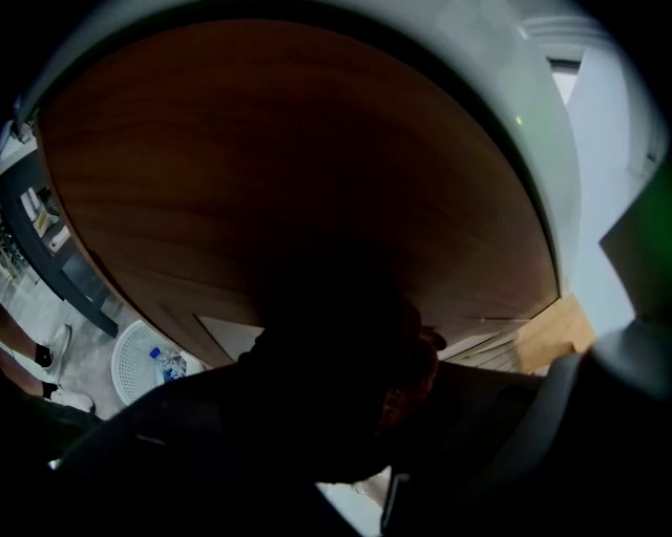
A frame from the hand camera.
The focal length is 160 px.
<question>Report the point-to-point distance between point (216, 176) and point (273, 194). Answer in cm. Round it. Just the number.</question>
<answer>2</answer>
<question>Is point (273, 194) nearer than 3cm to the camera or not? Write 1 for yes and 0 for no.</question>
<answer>0</answer>
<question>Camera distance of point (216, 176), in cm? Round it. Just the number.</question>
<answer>4</answer>
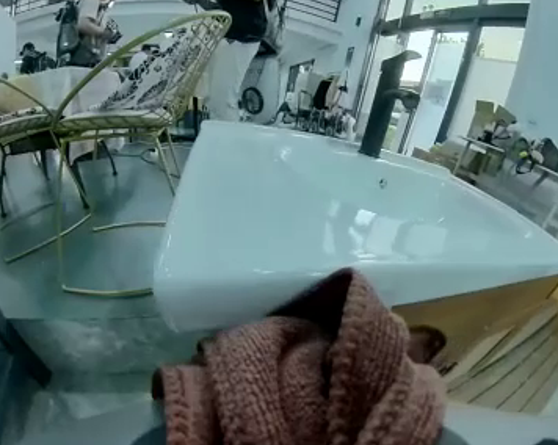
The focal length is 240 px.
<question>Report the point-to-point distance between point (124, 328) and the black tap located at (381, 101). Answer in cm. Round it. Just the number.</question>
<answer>79</answer>
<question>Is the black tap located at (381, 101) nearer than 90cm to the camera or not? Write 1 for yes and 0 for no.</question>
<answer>1</answer>
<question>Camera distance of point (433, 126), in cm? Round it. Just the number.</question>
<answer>286</answer>
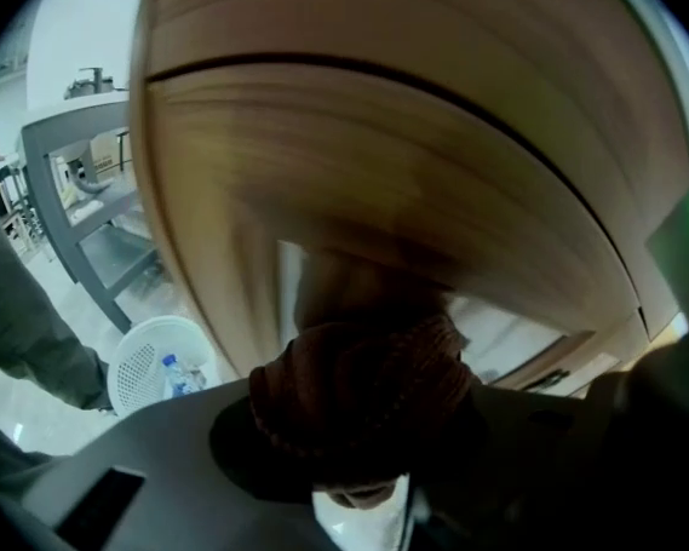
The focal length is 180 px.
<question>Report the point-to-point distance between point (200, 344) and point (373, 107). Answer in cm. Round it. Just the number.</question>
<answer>58</answer>
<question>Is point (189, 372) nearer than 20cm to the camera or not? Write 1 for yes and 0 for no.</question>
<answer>0</answer>
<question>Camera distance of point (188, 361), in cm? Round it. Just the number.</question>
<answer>41</answer>
